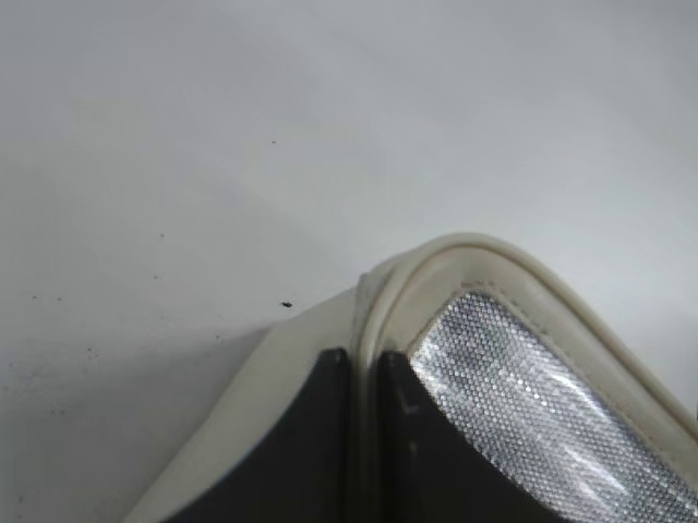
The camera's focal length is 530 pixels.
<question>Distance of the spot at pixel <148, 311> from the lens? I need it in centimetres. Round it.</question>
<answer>25 centimetres from the camera.</answer>
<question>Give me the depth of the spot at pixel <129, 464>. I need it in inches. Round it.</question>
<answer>9 inches or so.</answer>
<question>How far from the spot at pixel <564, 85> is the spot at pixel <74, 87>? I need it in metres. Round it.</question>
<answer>My estimate is 0.33 metres.</answer>
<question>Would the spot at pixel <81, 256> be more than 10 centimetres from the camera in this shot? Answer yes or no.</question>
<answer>Yes.</answer>
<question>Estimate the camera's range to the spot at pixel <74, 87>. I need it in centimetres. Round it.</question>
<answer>26 centimetres, roughly.</answer>
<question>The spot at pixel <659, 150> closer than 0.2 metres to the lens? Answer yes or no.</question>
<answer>No.</answer>
